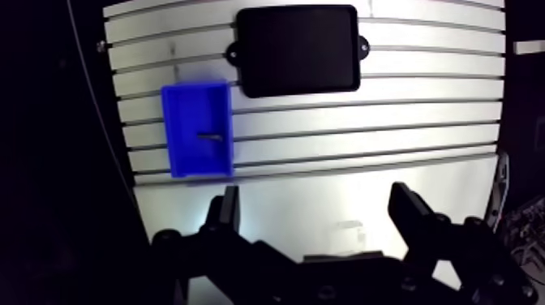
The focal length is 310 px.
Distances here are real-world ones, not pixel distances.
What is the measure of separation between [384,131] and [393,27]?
0.639ft

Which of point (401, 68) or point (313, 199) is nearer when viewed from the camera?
point (401, 68)

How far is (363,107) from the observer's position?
0.536 meters

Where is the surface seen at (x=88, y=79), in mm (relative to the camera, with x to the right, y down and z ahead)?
(-862, -380, 1358)

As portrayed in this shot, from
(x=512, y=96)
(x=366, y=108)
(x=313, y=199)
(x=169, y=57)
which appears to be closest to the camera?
(x=169, y=57)

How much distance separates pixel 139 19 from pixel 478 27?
0.647 meters

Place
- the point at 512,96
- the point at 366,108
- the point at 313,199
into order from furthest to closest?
the point at 512,96, the point at 313,199, the point at 366,108

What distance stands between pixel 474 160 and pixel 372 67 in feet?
1.049

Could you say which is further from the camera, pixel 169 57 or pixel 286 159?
pixel 286 159

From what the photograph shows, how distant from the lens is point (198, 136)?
54.3 centimetres

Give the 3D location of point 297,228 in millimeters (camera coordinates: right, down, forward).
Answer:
(73, 146, 613)

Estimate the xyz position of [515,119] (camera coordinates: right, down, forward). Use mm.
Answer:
(1640, -232, 1498)

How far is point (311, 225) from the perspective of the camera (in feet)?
2.004

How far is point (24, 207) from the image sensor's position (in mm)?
1504

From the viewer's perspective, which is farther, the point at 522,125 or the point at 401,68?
the point at 522,125

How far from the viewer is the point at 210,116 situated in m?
0.534

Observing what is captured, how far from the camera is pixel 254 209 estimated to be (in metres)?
0.594

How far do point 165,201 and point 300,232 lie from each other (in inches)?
10.93

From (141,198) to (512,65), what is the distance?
6.696ft

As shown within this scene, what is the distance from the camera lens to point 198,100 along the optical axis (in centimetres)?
52.3

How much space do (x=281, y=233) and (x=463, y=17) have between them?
57.3cm

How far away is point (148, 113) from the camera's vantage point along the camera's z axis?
1.752 feet

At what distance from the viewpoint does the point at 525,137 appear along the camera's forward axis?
154.2 cm
